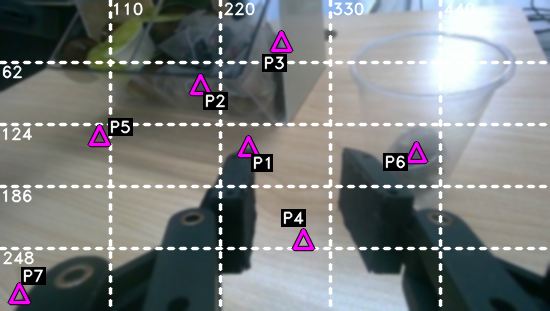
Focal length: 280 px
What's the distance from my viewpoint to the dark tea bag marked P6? The camera depth at the dark tea bag marked P6 is 5.8 inches.
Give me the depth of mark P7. Mark P7 appears at a camera distance of 7.7 inches.
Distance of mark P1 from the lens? From where the picture was taken, mark P1 is about 10.4 inches away.
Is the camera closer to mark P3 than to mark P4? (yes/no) no
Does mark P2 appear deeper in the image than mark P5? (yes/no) no
